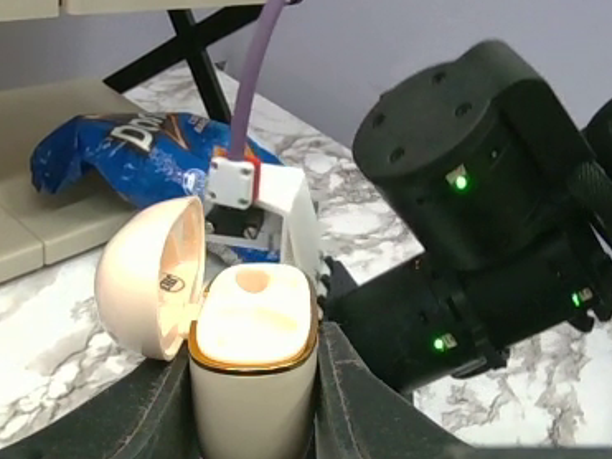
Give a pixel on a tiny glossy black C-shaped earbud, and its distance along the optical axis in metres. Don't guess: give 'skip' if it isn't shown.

skip

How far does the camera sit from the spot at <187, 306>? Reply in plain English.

The z-distance from the camera to the spot at <187, 306> is 0.12 m.

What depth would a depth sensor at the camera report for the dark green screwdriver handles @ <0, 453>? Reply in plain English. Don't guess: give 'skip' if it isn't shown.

skip

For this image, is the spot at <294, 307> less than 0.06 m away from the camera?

no

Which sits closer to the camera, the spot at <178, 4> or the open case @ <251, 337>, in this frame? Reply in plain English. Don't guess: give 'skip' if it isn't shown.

Of the spot at <178, 4> and the open case @ <251, 337>, the lower depth value goes to the open case @ <251, 337>.

